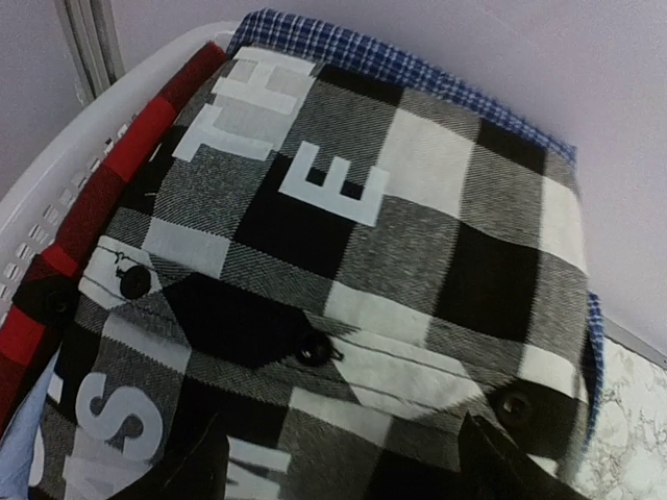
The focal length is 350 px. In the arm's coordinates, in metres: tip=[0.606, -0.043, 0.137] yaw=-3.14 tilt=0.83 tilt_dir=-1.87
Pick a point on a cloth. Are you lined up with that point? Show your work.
Cloth: at (339, 266)
Spot straight below the gripper: (327, 431)
Gap right in the picture ≈ 0.001 m
Gap up in the picture ≈ 0.055 m
Picture right, in the arm's axes = (cos(yaw), sin(yaw)) = (cos(-3.14), sin(-3.14)) = (-1.000, -0.002)
Picture up, in the arm's axes = (-sin(yaw), cos(yaw)) = (0.002, -1.000)
Move = gap right * picture right + gap up * picture up = 0.001 * (-1.000, -0.002) + 0.055 * (0.002, -1.000) = (-0.001, -0.055) m
New position = tip + move = (0.606, -0.043) + (-0.001, -0.055) = (0.605, -0.098) m
Distance to move = sqrt((-0.001)^2 + (-0.055)^2) = 0.055 m
Lined up (within 0.02 m)? 0.055 >= 0.02, so no
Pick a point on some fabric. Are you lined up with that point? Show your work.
Fabric: at (35, 294)
Spot straight below the gripper: (327, 431)
Gap right in the picture ≈ -0.122 m
Gap up in the picture ≈ 0.041 m
Picture right, in the arm's axes = (cos(yaw), sin(yaw)) = (cos(-3.14), sin(-3.14)) = (-1.000, -0.002)
Picture up, in the arm's axes = (-sin(yaw), cos(yaw)) = (0.002, -1.000)
Move = gap right * picture right + gap up * picture up = -0.122 * (-1.000, -0.002) + 0.041 * (0.002, -1.000) = (0.122, -0.041) m
New position = tip + move = (0.606, -0.043) + (0.122, -0.041) = (0.728, -0.084) m
Distance to move = sqrt(0.122^2 + (-0.041)^2) = 0.129 m
Lined up (within 0.02 m)? 0.129 >= 0.02, so no
